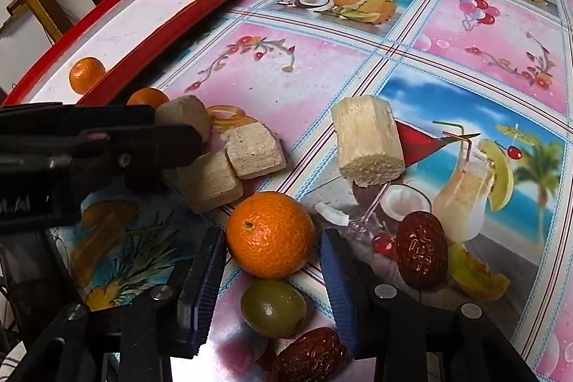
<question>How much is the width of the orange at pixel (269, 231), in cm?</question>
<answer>3.4 cm</answer>
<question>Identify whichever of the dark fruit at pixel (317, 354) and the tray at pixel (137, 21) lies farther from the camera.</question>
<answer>the tray</answer>
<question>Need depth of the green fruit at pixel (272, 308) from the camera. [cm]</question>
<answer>10.2 cm</answer>
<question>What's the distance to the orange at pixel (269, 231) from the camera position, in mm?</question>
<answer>107 mm</answer>
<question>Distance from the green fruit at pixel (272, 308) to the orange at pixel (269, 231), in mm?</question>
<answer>30 mm</answer>
